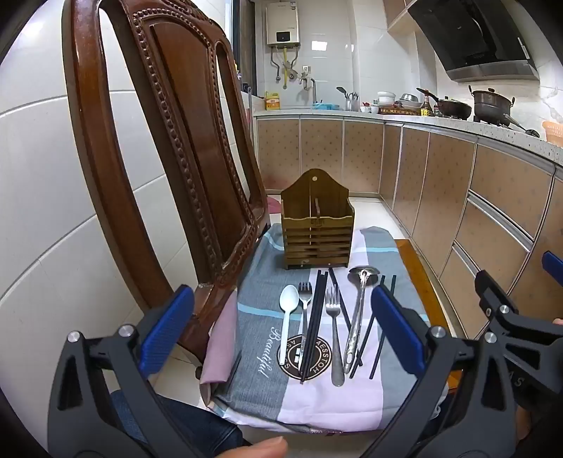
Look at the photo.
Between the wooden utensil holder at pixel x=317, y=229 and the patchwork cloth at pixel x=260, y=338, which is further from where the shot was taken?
the wooden utensil holder
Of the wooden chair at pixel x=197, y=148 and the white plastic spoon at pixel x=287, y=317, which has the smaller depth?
the wooden chair
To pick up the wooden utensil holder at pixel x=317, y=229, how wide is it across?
14.2 centimetres
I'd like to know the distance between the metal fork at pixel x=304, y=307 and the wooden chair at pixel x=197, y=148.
31.9 centimetres
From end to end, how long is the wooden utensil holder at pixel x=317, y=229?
21.3 centimetres
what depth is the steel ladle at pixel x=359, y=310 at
34.5 centimetres
